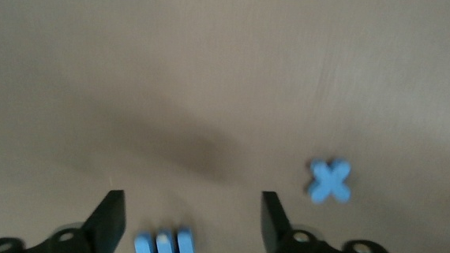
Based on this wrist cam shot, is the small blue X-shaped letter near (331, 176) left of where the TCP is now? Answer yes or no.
No
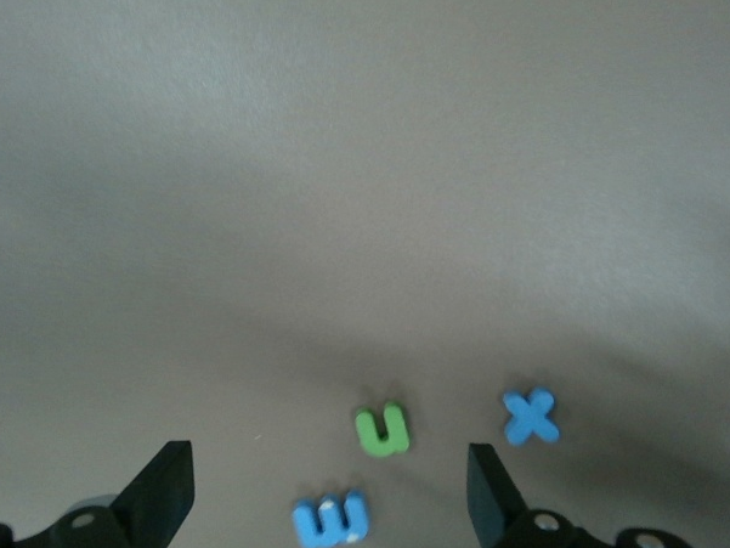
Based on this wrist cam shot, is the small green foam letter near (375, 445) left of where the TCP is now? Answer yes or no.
No
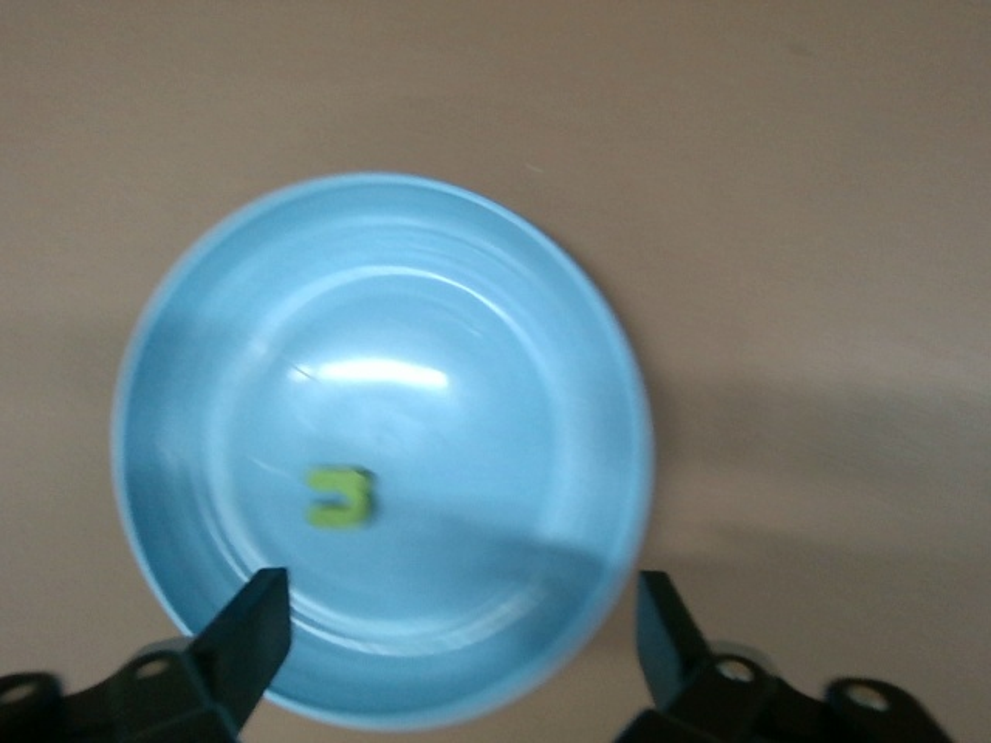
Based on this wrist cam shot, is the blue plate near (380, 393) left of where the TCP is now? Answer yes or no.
Yes
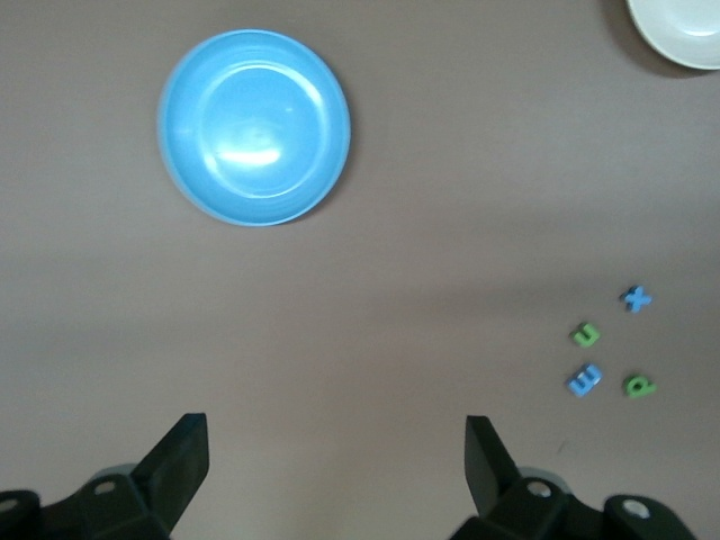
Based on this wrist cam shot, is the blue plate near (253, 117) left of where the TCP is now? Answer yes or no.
Yes
